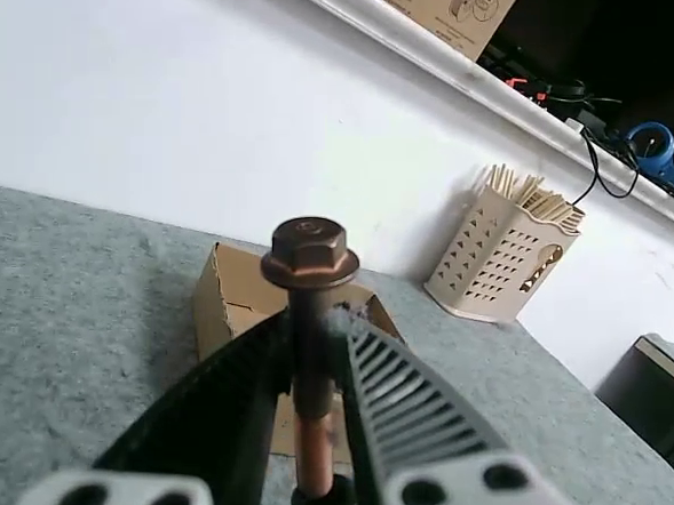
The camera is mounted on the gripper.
Between the spot at pixel 536,280 and the copper flanged bolt located at 310,315, the distance is 67.5 centimetres.
Comparing how far the spot at pixel 193,250 and the copper flanged bolt located at 310,315 are from the camera, the farther is the spot at pixel 193,250.
The spot at pixel 271,37 appears at a camera distance of 46.0 centimetres.
The estimated depth of the spot at pixel 109,13 from the camera is 39.3 centimetres.
From the viewpoint of this photo, the spot at pixel 302,21 is 46.6 centimetres away.
The spot at pixel 55,285 has a depth from the camera of 34.6 centimetres.
